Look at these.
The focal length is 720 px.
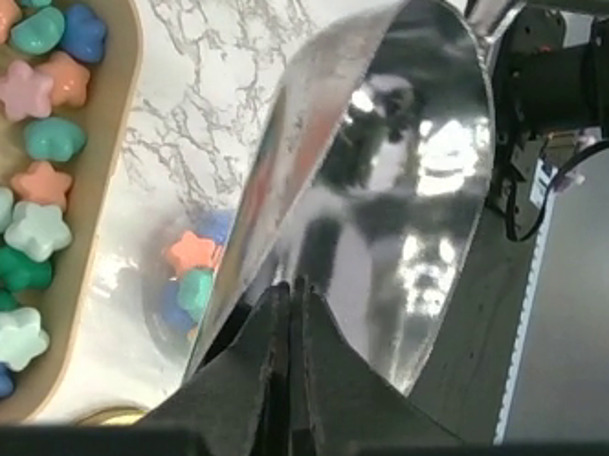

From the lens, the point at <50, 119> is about 11.1in away.
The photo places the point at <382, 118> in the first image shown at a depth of 6.5in.
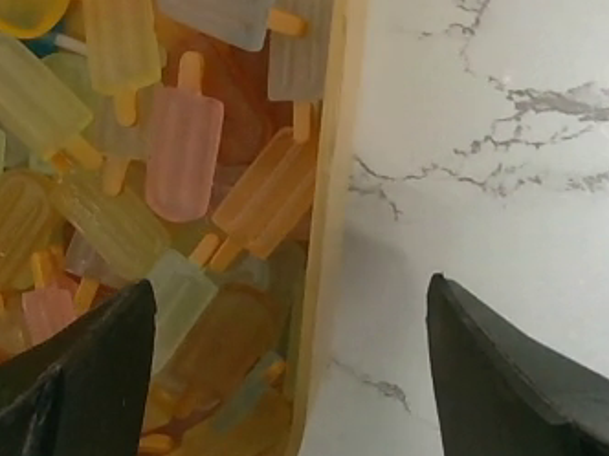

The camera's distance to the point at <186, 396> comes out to 6.4in.
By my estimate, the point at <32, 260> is 6.4in from the camera.
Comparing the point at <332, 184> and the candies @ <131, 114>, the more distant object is the candies @ <131, 114>.
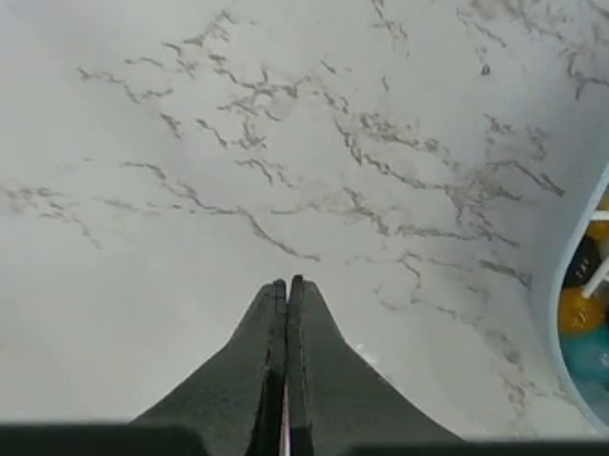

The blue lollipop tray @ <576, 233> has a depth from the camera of 7.5in.
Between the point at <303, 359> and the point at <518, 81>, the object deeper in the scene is the point at <518, 81>.
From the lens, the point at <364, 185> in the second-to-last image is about 6.5in away.
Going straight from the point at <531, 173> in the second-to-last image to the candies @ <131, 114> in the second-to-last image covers 3.4in.
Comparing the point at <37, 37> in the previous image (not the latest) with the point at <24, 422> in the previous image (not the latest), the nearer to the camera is the point at <24, 422> in the previous image (not the latest).
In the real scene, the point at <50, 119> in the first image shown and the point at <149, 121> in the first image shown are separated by 2.4in, point to point.
